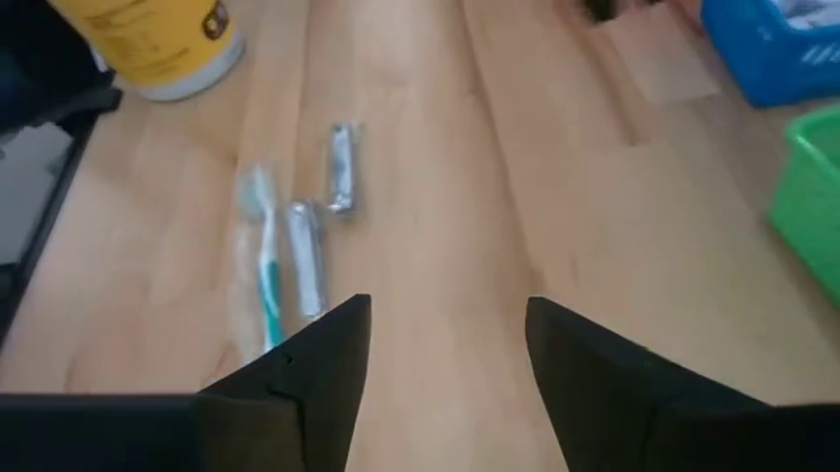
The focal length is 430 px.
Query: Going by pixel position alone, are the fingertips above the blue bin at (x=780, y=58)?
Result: No.
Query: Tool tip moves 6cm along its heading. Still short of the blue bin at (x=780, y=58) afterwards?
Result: yes
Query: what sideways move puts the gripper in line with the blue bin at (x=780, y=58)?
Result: Roughly 16.9cm right for the blue bin at (x=780, y=58).
